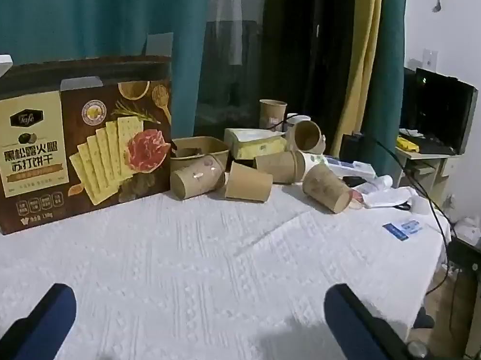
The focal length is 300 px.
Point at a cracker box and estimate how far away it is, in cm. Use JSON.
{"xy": [72, 138], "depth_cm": 42.3}
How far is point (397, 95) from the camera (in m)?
0.931
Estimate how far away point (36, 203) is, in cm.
42.8
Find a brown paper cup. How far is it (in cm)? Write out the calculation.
Position in the image: (249, 183)
Edge pixels: (228, 179), (270, 190)
Size in pixels = sqrt((270 - 228)^2 + (190 - 179)^2) = 43 px
Physical size: about 8.1 cm
Distance = focal length * physical size / size in pixels = 300 * 8.1 / 43 = 56.5 cm
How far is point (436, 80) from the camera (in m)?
1.292
